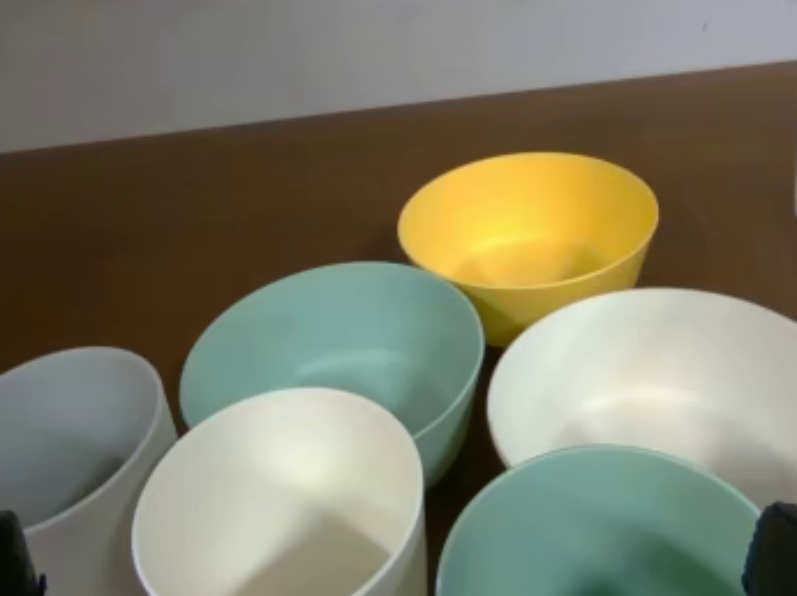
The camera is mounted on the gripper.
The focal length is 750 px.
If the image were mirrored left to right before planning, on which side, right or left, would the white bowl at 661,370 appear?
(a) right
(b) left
(b) left

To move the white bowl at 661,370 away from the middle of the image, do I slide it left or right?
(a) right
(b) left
(a) right

